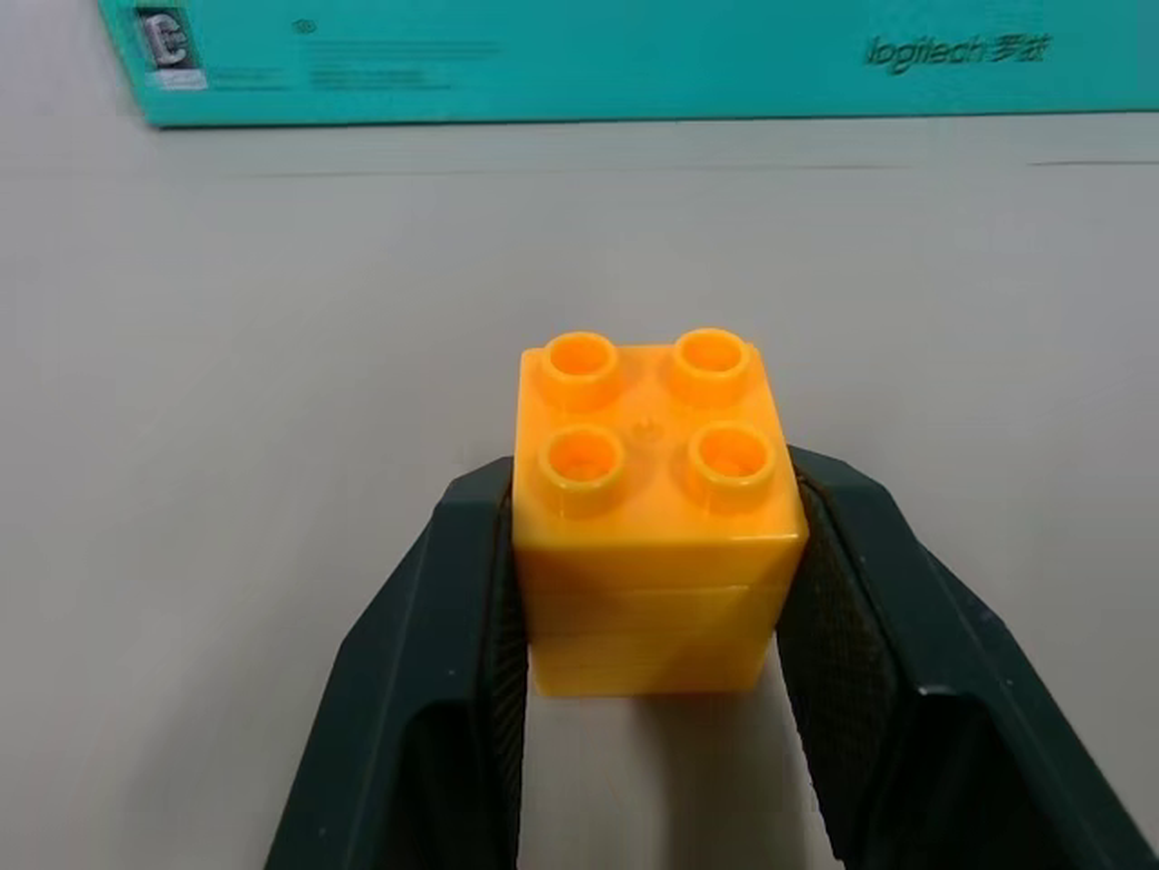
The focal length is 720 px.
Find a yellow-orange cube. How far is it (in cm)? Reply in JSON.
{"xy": [652, 517], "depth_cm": 7.6}
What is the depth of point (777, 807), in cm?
8.7
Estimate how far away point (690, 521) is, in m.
0.08
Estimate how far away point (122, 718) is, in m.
0.10
